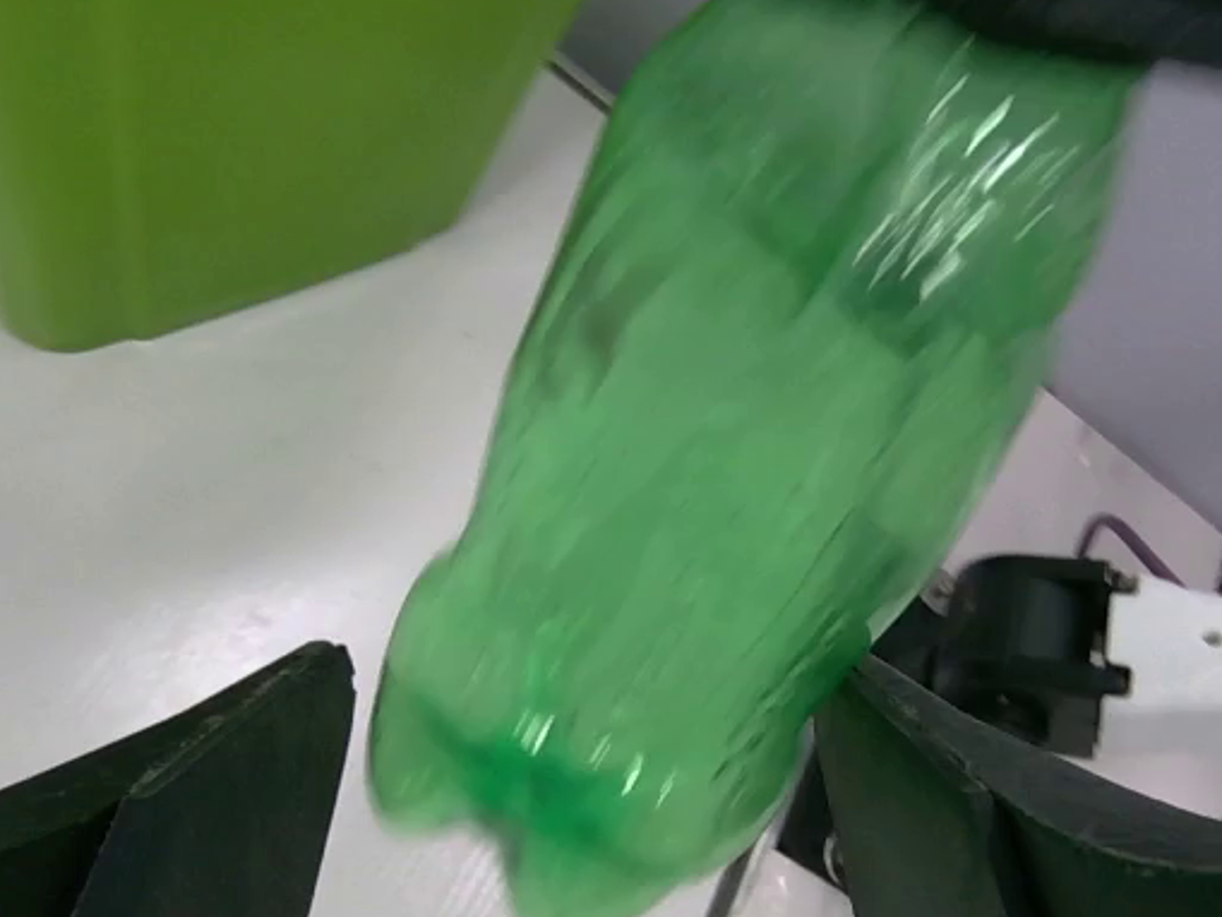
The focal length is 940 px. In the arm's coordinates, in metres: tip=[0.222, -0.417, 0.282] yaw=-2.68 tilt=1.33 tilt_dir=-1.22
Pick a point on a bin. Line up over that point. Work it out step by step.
Bin: at (205, 130)
Where the gripper would land: (328, 846)
Gap right in the image ≈ -0.087 m
Gap up in the image ≈ 0.209 m
Image right, in the arm's axes = (cos(yaw), sin(yaw)) = (cos(-2.68), sin(-2.68)) = (-0.895, -0.445)
Image up, in the arm's axes = (-sin(yaw), cos(yaw)) = (0.445, -0.895)
Move = gap right × image right + gap up × image up = -0.087 × (-0.895, -0.445) + 0.209 × (0.445, -0.895) = (0.171, -0.148) m
Target = tip + move = (0.222, -0.417) + (0.171, -0.148) = (0.393, -0.565) m
Distance to move = √(0.171² + (-0.148)²) = 0.226 m
Lined up before moving (within 0.02 m)? 0.226 ≥ 0.02, so no
